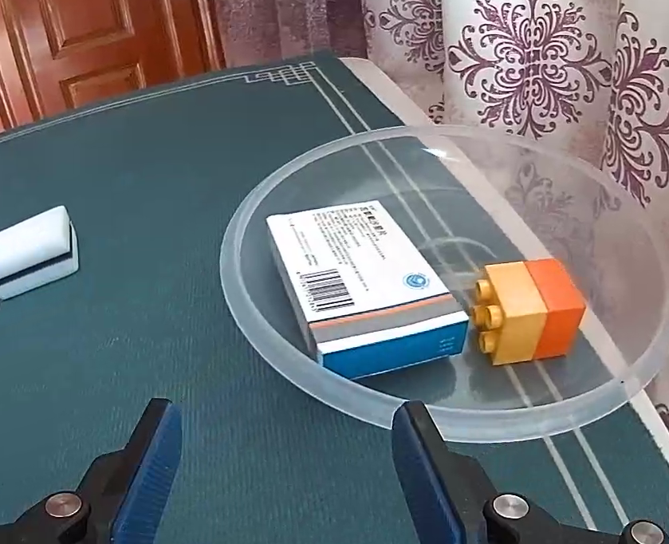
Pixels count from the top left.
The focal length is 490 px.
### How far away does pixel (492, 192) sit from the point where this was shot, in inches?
The depth is 12.3 inches.

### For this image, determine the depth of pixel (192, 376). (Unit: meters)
It's about 0.214 meters away.

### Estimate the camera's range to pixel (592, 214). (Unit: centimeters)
26.2 centimeters from the camera.

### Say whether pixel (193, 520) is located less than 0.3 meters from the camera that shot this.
yes

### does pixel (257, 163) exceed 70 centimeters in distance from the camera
no

